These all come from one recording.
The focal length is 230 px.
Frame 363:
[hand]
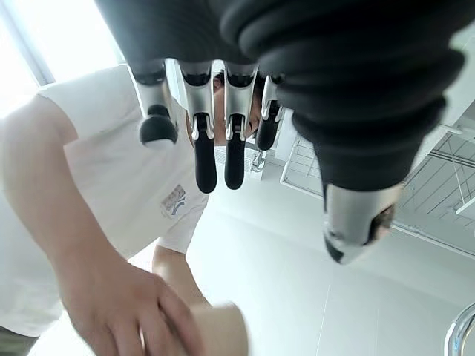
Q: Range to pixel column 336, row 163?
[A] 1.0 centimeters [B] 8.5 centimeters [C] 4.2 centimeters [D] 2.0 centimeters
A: B
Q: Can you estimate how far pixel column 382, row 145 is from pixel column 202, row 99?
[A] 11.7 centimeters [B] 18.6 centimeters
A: A
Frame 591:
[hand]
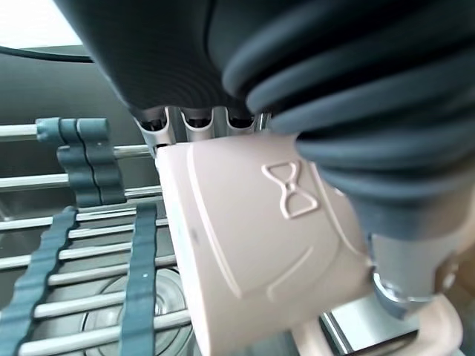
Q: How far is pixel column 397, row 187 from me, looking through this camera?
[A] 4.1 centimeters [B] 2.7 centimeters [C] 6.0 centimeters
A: C
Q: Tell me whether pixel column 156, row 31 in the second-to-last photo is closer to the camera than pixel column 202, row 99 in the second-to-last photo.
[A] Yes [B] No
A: A
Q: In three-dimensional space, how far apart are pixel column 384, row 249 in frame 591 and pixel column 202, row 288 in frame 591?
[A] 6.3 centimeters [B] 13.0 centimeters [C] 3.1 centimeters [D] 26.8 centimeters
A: A
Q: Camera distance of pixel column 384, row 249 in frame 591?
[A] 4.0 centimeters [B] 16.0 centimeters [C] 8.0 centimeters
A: C
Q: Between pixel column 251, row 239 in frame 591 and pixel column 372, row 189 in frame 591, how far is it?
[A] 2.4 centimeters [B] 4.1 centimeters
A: B
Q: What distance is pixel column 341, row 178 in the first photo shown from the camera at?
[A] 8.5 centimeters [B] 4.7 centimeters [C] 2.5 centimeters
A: A
